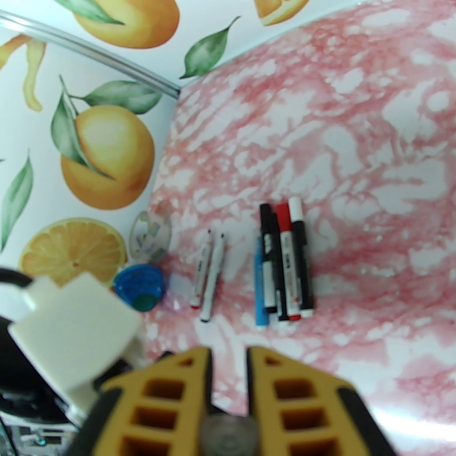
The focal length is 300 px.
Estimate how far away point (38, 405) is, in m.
0.153
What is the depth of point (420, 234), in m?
0.242
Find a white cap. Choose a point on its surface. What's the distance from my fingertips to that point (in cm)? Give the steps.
Where the fingertips would meet: pixel (238, 362), depth ≈ 9.0 cm
White cap: pixel (295, 206), depth ≈ 35.5 cm
Ahead = object depth - fingertip depth = 35.5 - 9.0 = 26.5 cm
Right of the fingertips ≈ 7.5 cm
Down from the fingertips ≈ -5.9 cm
Total distance = √(ahead² + right² + down²) = √(26.5² + 7.5² + (-5.9)²) = 28.2 cm
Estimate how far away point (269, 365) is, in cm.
7.6
